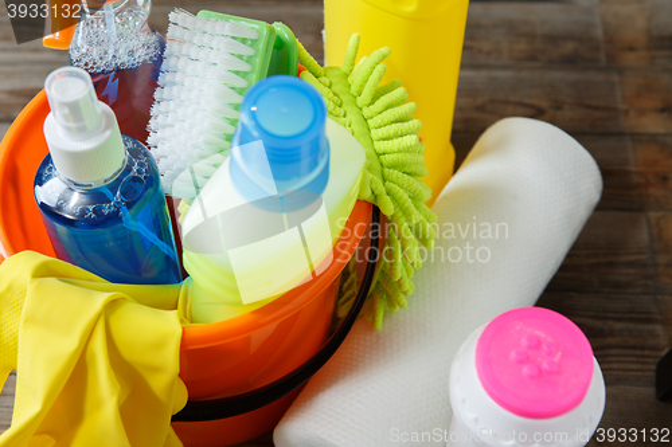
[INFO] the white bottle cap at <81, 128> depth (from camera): 51.8 cm
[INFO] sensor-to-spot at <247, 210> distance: 54.0 cm
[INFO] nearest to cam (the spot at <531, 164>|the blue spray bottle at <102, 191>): the blue spray bottle at <102, 191>
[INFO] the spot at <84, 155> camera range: 52.7 cm
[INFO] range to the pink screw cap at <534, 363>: 56.2 cm
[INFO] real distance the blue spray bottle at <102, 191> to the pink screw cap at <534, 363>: 25.1 cm
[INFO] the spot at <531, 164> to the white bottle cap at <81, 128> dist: 38.5 cm
